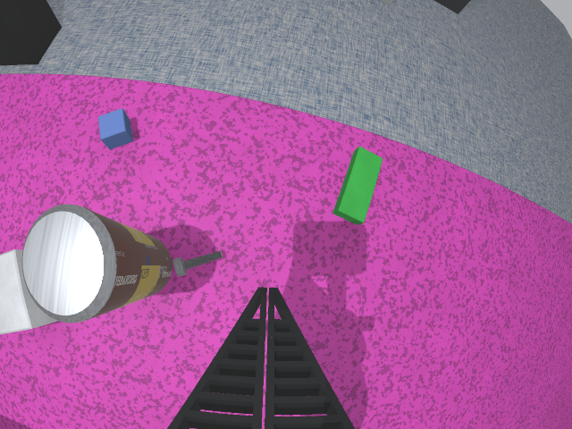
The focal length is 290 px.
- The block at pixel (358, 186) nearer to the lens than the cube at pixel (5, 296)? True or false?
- false
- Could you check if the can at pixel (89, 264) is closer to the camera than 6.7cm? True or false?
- false
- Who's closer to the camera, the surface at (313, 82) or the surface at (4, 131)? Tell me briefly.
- Going with the surface at (4, 131).
